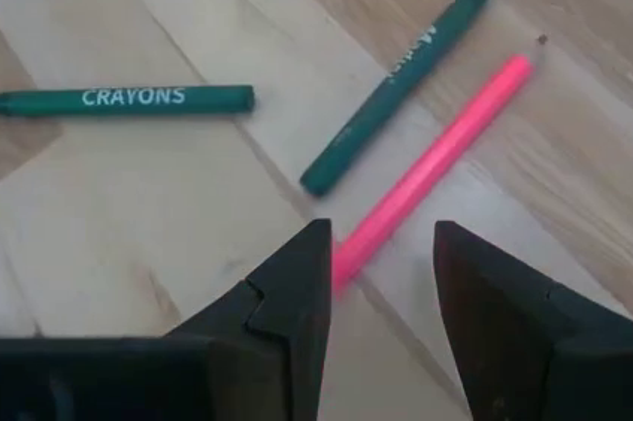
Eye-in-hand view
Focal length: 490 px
Measured sideways from the fingers, the position of the green crayon at [441, 38] is 0.020m to the right.
In the wrist view, the vertical jog that puts the tool tip in line with the green crayon at [441, 38] is 0.038m up.
The TCP reaches the pink pen after a tool-frame translation of 0.009m to the right, 0.002m up and 0.021m forward.
